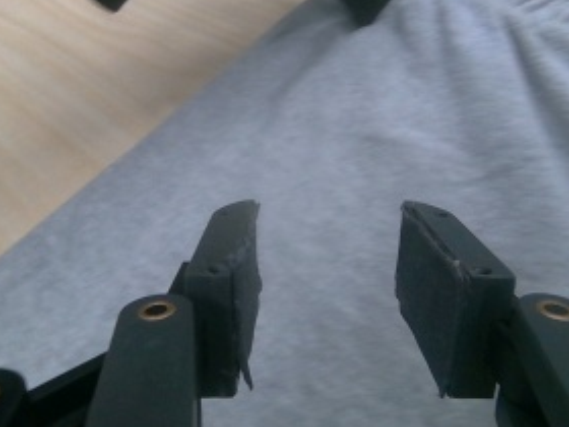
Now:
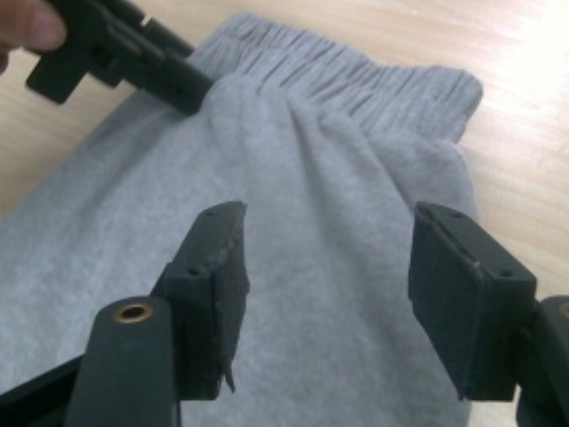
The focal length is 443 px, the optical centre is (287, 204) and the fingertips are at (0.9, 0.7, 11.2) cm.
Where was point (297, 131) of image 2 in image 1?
[511, 34]
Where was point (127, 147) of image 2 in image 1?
[304, 48]
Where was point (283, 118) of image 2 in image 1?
[493, 22]
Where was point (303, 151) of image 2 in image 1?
[520, 53]
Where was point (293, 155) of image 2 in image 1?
[511, 55]
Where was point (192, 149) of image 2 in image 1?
[383, 50]
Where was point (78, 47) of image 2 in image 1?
out of view
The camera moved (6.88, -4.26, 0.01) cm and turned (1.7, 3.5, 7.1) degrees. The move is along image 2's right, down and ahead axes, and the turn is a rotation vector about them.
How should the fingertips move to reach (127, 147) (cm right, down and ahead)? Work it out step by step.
In image 1: (304, 48)
Lens distortion: small
With the camera's turn undone = (304, 48) rotated by (-1.7, -3.5, -7.1) degrees = (259, 63)
Parallax in x = 259 − 127 = 132 px
Pixels from centre = 259 − 287 = -28 px
Depth = (focal length × move right − pixels from centre × move ahead) ÷ parallax = (443 × 6.88 − (-28) × 0.01) ÷ 132 = (3047.84 − (-0.28)) ÷ 132 = 3048.12 ÷ 132 = 23.1 cm
Right of the camera = (x − centre x) × depth ÷ focal length = (127 − 287) × 23.1 ÷ 443 = -8.3 cm
Down from the camera = (y − centre y) × depth ÷ focal length = (147 − 204) × 23.1 ÷ 443 = -3.0 cm
Offset = (right, down, depth) − fingertips = (-8.3, -3.0, 23.1) − (0.9, 0.7, 11.2) = (-9.2, -3.7, 11.9) cm
If I closed now, would that point be between the fingertips? no
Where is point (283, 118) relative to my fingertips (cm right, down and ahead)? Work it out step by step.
In image 1: (493, 22)
Lens distortion: small
With the camera's turn undone = (493, 22) rotated by (-1.7, -3.5, -7.1) degrees = (437, 20)
Parallax in x = 437 − 283 = 154 px
Pixels from centre = 437 − 287 = 150 px
Depth = (focal length × move right − pixels from centre × move ahead) ÷ parallax = (443 × 6.88 − 150 × 0.01) ÷ 154 = (3047.84 − 1.5) ÷ 154 = 3046.34 ÷ 154 = 19.8 cm
Right of the camera = (x − centre x) × depth ÷ focal length = (283 − 287) × 19.8 ÷ 443 = -0.2 cm
Down from the camera = (y − centre y) × depth ÷ focal length = (118 − 204) × 19.8 ÷ 443 = -3.8 cm
Offset = (right, down, depth) − fingertips = (-0.2, -3.8, 19.8) − (0.9, 0.7, 11.2) = (-1.1, -4.5, 8.6) cm
If I closed now, would that point be between the fingertips? no
